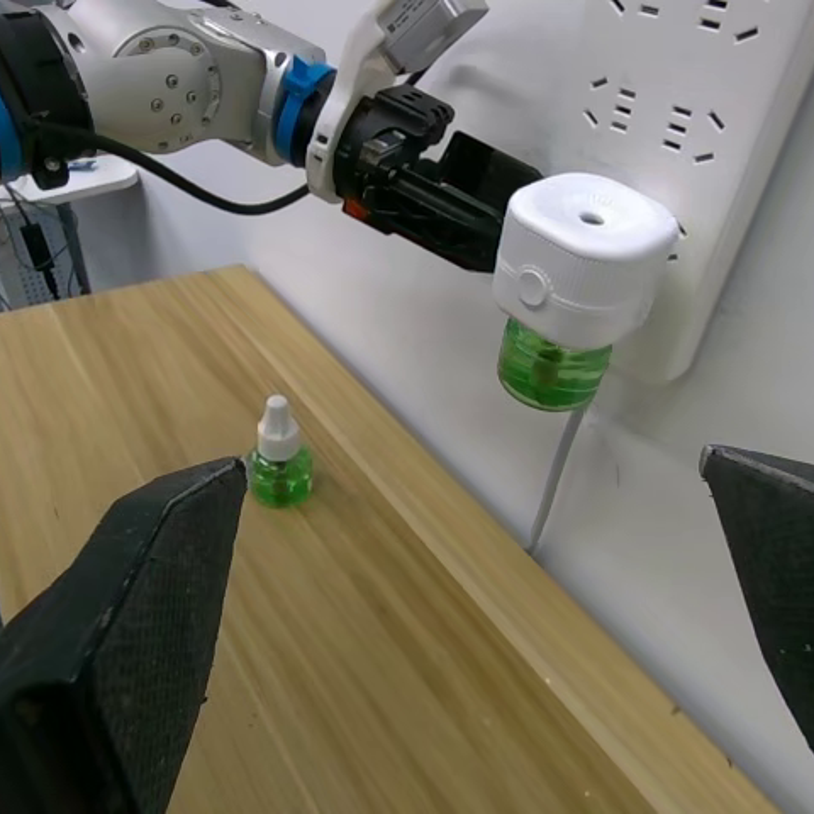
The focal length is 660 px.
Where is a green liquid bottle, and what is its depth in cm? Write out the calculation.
Location: (551, 377)
Edges: (501, 357), (598, 385)
Size in pixels = √((598 − 501)² + (385 − 357)²) = 101 px
Real size ≈ 4.4 cm
Distance = focal length × real size / size in pixels = 660 × 4.4 / 101 = 28.8 cm
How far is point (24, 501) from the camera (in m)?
0.43
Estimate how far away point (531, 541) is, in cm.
44.5
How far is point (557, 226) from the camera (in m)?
0.24
